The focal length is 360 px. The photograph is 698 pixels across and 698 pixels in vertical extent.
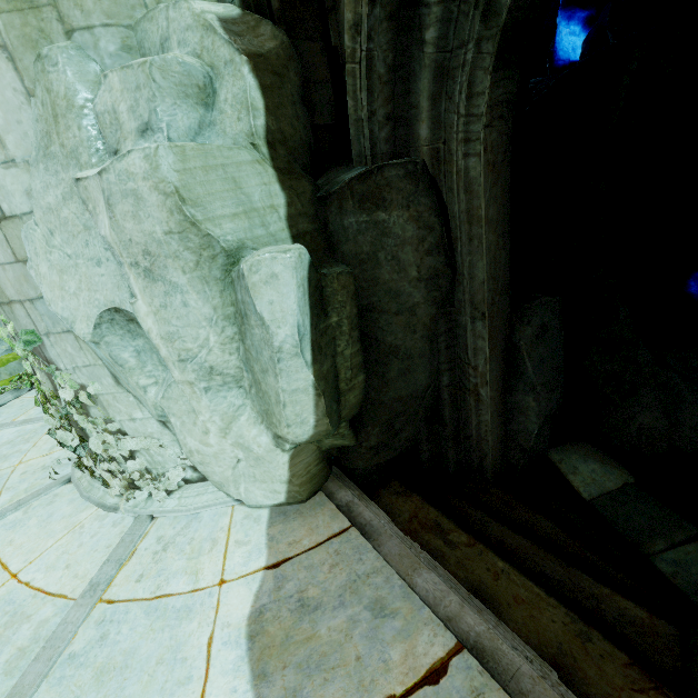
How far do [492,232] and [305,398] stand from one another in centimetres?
229

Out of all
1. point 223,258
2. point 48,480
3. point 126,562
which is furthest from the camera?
point 48,480

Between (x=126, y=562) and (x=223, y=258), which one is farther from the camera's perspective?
(x=126, y=562)

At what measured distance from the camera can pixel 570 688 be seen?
2.44m

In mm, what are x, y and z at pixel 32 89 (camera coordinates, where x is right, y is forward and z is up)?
(-2545, 2869, 2089)

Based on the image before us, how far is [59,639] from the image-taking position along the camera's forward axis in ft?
10.7

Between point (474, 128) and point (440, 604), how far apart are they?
3.96 meters

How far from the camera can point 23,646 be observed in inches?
130

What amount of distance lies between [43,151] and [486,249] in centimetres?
394

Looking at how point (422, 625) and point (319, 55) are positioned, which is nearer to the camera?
point (422, 625)

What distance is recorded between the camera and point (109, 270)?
3082 millimetres

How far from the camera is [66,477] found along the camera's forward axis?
5545mm

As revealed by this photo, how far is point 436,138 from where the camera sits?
10.3 feet

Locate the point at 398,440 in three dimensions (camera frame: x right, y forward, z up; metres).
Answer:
(0.62, 4.45, -1.15)

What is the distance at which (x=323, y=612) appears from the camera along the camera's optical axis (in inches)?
121

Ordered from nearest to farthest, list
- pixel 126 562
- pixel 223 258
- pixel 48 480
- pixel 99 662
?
pixel 223 258, pixel 99 662, pixel 126 562, pixel 48 480

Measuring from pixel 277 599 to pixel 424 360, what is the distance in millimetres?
2757

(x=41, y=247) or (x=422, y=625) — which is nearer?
(x=422, y=625)

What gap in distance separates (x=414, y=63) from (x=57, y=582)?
6211 millimetres

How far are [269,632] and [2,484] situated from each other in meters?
5.70

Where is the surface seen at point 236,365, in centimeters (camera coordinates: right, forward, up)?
(-105, 331, -15)

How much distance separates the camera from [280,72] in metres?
2.98

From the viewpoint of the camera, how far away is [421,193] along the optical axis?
10.5 feet
